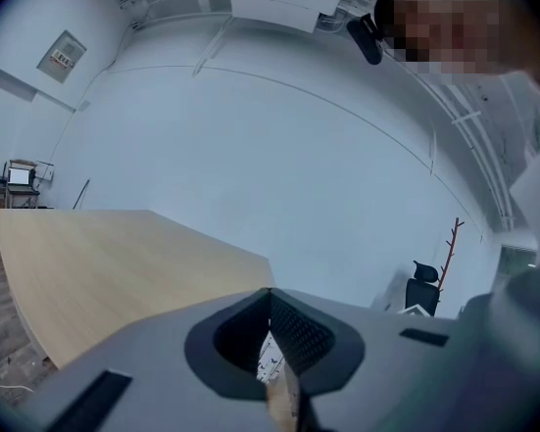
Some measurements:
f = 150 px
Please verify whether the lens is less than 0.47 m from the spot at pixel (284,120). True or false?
False

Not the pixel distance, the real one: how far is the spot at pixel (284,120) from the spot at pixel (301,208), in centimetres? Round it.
66 cm

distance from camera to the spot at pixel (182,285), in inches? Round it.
15 in

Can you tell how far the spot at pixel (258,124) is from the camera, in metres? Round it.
0.97 m

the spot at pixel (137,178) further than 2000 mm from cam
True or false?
False

